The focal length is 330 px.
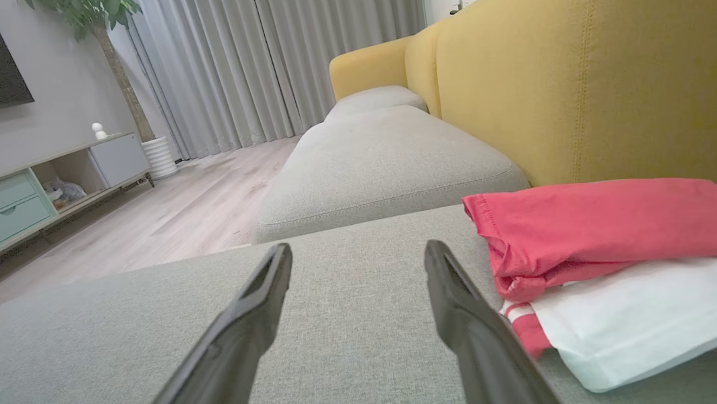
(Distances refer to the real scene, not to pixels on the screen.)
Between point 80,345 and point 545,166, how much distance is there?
0.712 meters

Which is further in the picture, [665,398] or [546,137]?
[546,137]

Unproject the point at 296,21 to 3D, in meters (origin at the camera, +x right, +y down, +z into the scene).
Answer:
(-0.619, -1.786, 3.367)

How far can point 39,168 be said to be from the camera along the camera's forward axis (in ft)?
7.167

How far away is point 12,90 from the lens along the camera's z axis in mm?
2068

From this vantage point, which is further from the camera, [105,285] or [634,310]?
[105,285]

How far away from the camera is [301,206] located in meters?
0.642

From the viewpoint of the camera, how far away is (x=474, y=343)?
0.071 m

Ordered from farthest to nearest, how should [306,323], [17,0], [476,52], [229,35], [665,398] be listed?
[229,35] → [17,0] → [476,52] → [306,323] → [665,398]

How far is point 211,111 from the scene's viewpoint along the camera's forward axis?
3.693m

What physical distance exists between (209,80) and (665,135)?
3898 mm

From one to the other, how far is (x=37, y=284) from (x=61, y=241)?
665 millimetres

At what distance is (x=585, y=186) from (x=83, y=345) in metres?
0.485

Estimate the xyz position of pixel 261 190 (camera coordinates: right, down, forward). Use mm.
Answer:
(-603, -72, 2062)

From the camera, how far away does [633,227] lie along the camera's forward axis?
0.682ft

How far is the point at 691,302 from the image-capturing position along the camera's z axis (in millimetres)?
165

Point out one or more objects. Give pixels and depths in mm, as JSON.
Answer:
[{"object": "low cabinet", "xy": [11, 200], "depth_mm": 1713}]

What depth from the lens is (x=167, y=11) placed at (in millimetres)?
3356
